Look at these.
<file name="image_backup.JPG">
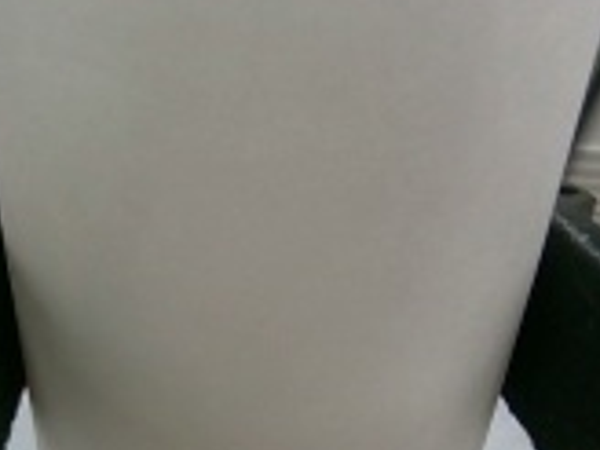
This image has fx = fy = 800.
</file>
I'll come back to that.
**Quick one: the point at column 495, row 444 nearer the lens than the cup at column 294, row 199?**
Nope

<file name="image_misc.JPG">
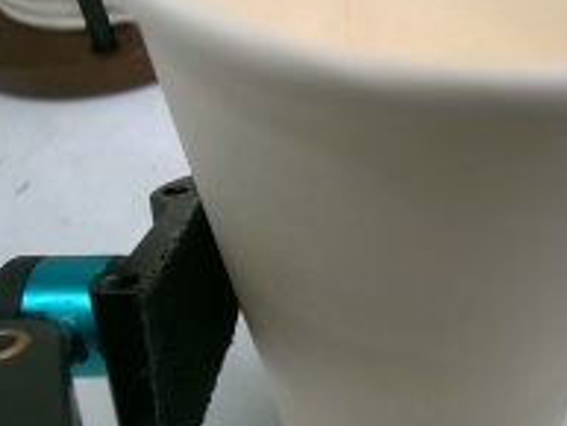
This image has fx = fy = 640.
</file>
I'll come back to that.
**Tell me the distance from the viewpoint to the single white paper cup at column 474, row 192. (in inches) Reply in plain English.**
1.8 inches.

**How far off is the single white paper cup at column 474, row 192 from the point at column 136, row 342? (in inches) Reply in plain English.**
Estimated: 1.8 inches.

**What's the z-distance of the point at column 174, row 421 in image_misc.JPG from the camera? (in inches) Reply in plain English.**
About 3.2 inches.

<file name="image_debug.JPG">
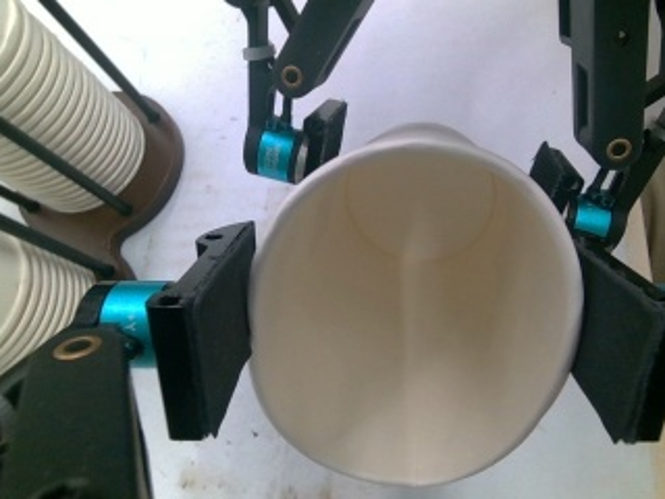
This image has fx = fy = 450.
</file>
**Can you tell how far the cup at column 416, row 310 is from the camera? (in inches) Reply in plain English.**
It's 5.4 inches away.

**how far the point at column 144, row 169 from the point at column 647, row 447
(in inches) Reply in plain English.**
Looks like 11.7 inches.

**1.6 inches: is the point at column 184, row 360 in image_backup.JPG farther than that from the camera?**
Yep

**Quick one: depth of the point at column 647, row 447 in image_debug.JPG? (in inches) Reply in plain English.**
7.4 inches or so.

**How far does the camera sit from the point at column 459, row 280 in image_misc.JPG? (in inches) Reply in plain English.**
I'd estimate 2.1 inches.

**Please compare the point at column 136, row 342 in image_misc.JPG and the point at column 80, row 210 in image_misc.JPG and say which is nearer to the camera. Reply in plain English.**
The point at column 136, row 342 in image_misc.JPG.

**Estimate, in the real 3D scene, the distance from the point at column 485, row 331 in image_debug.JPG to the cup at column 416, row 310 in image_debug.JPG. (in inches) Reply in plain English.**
Straight line: 1.1 inches.

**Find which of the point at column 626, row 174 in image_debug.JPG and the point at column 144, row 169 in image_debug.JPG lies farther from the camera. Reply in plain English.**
Looks like the point at column 144, row 169 in image_debug.JPG.

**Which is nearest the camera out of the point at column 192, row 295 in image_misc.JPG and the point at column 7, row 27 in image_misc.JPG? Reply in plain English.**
It's the point at column 192, row 295 in image_misc.JPG.

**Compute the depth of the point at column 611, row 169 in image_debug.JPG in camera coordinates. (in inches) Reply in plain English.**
It's roughly 3.9 inches from the lens.

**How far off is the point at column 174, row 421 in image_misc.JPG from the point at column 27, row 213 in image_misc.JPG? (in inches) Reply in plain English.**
Best guess: 4.2 inches.

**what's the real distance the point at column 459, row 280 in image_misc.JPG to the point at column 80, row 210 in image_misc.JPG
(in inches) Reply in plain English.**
Around 5.3 inches, point to point.

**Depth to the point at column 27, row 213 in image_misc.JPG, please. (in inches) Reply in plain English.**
Maybe 6.8 inches.

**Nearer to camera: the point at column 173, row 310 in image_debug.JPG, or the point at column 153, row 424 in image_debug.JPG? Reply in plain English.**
The closer one is the point at column 173, row 310 in image_debug.JPG.

